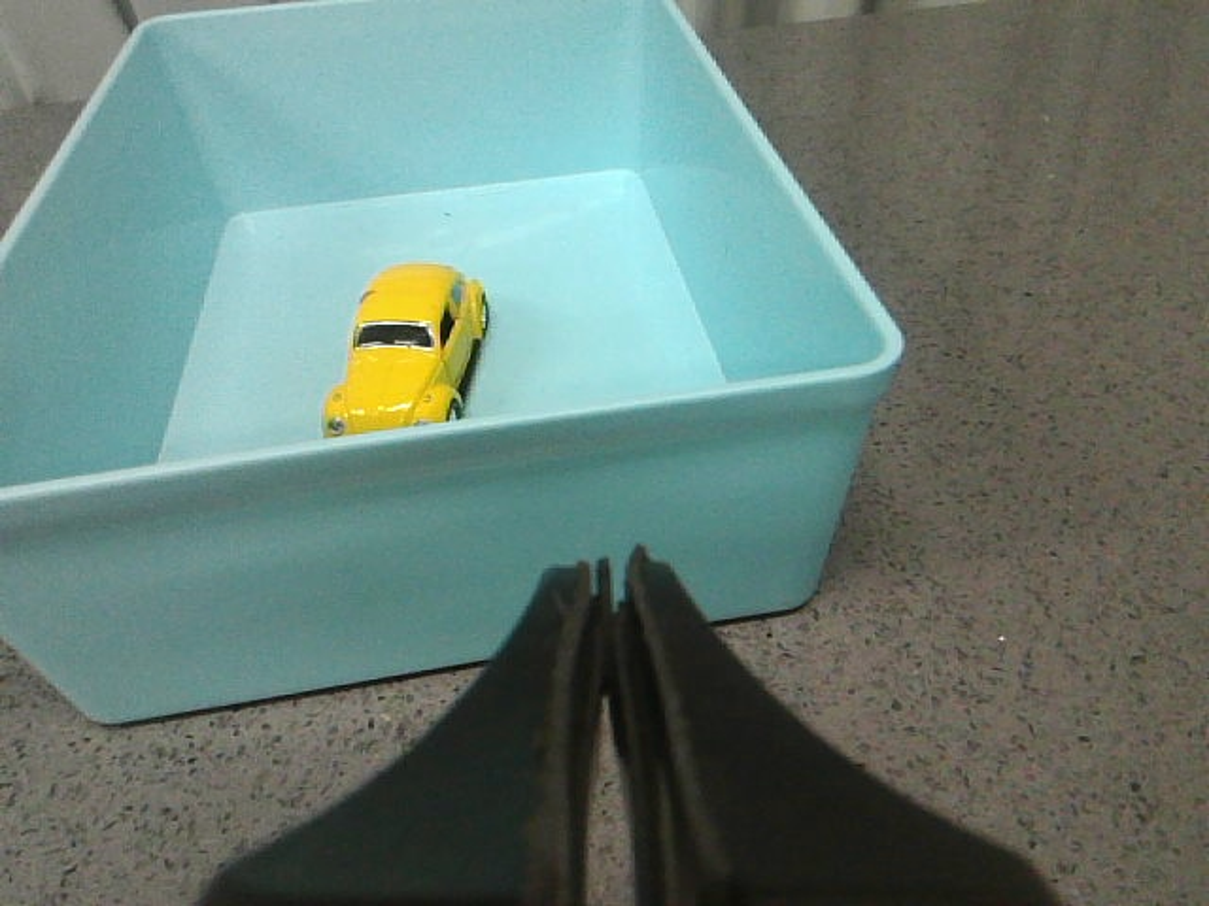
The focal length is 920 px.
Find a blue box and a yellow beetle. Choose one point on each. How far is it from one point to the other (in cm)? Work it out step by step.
Blue box: pixel (690, 353), depth ≈ 38.4 cm
Yellow beetle: pixel (422, 316), depth ≈ 34.8 cm
Difference across the image ≈ 10.5 cm
Depth difference = 38.4 − 34.8 = 3.6 cm
Distance = √(difference across the image² + depth difference²) = √(10.5² + 3.6²) = 11.1 cm
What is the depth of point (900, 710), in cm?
26.3
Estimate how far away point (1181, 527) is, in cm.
30.7
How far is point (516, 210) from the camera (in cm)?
48.0
